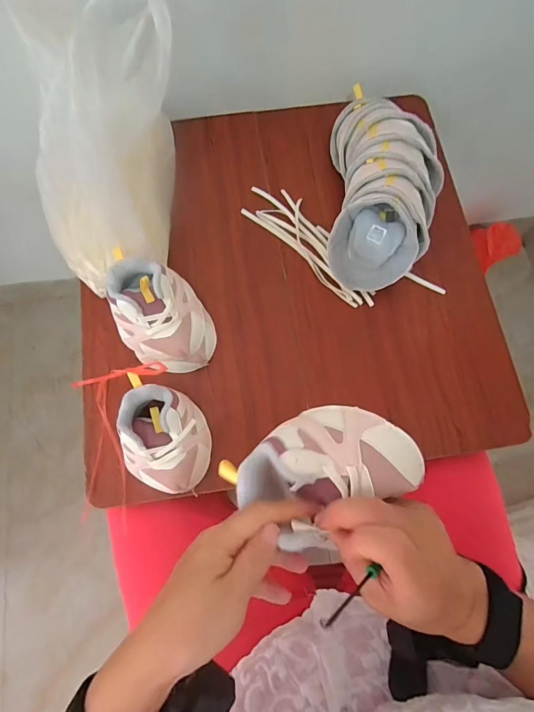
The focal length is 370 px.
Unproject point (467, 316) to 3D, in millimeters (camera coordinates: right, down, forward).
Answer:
(284, -56, 522)

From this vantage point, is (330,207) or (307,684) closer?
(307,684)

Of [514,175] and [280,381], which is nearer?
[280,381]

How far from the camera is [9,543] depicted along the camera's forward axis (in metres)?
0.939

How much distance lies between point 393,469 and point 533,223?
3.921ft

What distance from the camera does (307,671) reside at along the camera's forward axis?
328 mm

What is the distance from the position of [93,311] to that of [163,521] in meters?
0.297

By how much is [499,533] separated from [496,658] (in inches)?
10.19

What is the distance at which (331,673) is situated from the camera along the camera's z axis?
1.049ft

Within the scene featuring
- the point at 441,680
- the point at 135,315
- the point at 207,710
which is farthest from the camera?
the point at 135,315

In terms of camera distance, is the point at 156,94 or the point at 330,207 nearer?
the point at 156,94

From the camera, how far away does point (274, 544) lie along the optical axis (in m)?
0.254

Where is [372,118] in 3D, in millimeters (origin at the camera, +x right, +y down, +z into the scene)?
(144, -326, 506)

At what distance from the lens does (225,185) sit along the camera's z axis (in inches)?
22.70

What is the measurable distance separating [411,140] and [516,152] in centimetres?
89.4

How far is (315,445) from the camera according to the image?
0.864 ft

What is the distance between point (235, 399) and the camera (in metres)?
0.491

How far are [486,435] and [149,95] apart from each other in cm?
53.7

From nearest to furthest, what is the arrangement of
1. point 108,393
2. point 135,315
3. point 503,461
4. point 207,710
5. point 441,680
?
point 207,710, point 441,680, point 135,315, point 108,393, point 503,461

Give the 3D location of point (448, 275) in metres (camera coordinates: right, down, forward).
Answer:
(0.266, -0.118, 0.541)

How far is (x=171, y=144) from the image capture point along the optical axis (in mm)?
537

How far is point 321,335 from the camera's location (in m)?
0.518

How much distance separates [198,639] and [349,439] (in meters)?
0.156
